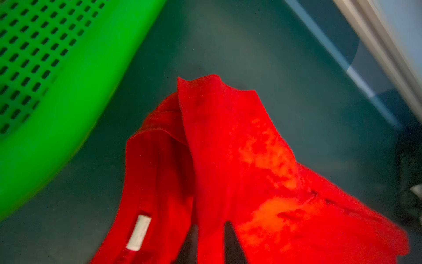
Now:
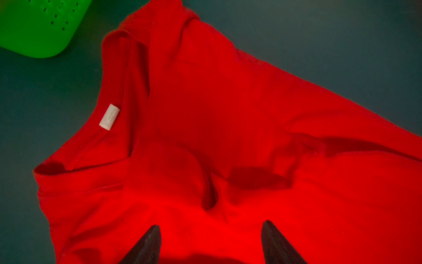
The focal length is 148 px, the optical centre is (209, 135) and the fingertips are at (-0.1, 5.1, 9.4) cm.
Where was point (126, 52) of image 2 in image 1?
[156, 153]
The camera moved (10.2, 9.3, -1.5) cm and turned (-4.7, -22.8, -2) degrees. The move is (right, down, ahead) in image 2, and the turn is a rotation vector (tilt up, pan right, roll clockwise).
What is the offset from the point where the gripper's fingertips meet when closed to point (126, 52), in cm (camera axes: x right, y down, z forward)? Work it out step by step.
Match in image 1: (156, 153)
Lens distortion: small
With the camera's turn undone = (156, 153) rotated by (4.7, 22.8, 2) degrees = (217, 139)
Parallax in x = 217 - 126 = 91 px
Pixels from centre = 217 - 209 = 8 px
Depth = (focal length * move right - pixels from centre * move ahead) / parallax = (148 * 10.2 - 8 * (-1.5)) / 91 = (1509.6 - (-12)) / 91 = 1521.6 / 91 = 16.7 cm
Right of the camera: about -9.3 cm
Down from the camera: about -8.9 cm
From the fingertips = (right, down, depth) - fingertips = (-9.3, -8.9, 16.7) - (-0.1, 5.1, 9.4) = (-9.2, -14.0, 7.3) cm
Between the fingers? no
